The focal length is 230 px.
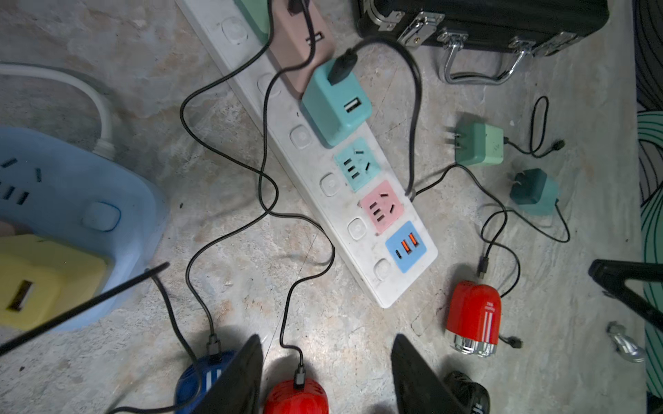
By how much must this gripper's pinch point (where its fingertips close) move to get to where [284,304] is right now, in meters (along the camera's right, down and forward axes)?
(-0.039, 0.028, 0.111)

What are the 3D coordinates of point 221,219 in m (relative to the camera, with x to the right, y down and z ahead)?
(-0.087, 0.007, 0.192)

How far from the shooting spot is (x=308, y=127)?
185 mm

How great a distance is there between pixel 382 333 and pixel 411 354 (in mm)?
178

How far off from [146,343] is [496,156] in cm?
36.6

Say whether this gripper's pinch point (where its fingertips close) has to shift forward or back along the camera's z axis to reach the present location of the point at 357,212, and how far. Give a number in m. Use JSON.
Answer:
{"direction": "forward", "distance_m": 0.103}

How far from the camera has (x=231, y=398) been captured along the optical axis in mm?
64

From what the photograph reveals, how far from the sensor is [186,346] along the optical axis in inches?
6.35

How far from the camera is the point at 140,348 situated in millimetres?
173

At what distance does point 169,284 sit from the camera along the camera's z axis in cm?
17.9

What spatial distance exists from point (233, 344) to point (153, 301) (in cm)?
7.0

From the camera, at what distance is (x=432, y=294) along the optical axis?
258 mm

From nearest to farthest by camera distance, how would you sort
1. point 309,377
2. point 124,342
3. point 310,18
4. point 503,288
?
point 310,18 → point 124,342 → point 309,377 → point 503,288

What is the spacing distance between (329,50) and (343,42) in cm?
10.8

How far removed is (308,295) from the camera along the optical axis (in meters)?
0.214

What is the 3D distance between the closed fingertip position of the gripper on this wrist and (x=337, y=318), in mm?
135

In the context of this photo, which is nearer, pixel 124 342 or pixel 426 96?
pixel 124 342

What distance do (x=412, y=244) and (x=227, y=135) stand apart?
0.186m

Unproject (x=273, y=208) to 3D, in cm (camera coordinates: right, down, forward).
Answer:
(-4.8, -0.2, 20.5)

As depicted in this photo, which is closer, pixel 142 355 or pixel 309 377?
pixel 142 355

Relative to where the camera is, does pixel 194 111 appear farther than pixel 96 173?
Yes

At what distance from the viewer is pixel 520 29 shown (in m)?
0.246

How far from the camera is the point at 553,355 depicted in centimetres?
31.8

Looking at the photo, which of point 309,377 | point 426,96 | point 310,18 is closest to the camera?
point 310,18

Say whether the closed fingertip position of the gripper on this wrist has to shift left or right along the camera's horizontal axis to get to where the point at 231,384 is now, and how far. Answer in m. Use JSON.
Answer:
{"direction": "left", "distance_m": 0.028}

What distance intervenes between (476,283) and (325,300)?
190 mm

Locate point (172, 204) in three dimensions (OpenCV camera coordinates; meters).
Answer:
(-0.121, -0.005, 0.181)
